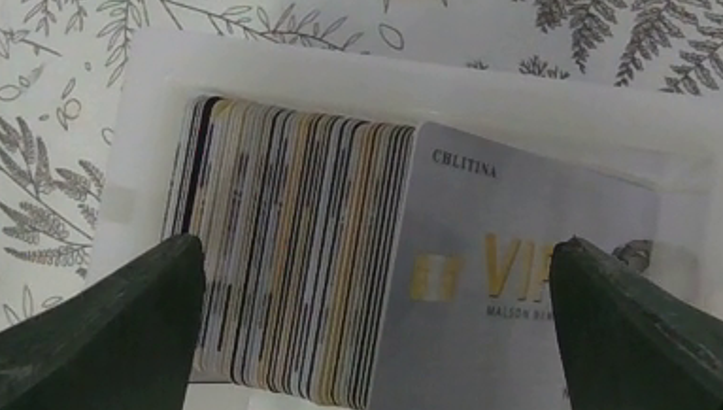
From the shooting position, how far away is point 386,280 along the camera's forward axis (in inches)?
5.71

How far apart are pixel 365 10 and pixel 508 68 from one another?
0.145 ft

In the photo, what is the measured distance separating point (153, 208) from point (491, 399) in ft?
0.248

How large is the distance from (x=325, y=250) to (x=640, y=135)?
60 mm

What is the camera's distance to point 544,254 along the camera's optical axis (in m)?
0.169

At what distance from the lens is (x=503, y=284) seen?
16.1 cm

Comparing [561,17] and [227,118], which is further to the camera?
[561,17]

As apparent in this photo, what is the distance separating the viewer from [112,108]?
24.6 cm

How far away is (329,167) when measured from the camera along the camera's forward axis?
0.153 meters

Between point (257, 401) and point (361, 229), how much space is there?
100 millimetres

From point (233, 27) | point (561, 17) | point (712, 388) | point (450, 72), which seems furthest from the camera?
point (233, 27)

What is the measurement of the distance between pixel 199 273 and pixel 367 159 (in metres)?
0.036

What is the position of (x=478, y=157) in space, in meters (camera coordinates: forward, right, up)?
(0.153, 0.022, 0.009)

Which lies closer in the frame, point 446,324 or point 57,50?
point 446,324

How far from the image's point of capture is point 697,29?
8.24 inches

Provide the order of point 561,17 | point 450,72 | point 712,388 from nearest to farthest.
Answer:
point 712,388, point 450,72, point 561,17

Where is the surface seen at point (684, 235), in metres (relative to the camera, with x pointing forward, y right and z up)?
(0.198, 0.079, -0.007)

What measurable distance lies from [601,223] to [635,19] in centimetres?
6.5

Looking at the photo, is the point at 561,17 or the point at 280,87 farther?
the point at 561,17

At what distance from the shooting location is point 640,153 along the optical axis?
13.9 centimetres

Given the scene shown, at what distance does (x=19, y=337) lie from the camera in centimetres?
9.7

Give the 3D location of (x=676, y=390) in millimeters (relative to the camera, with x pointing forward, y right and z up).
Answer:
(86, 33, -19)

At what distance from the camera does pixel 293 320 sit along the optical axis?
15.4 centimetres
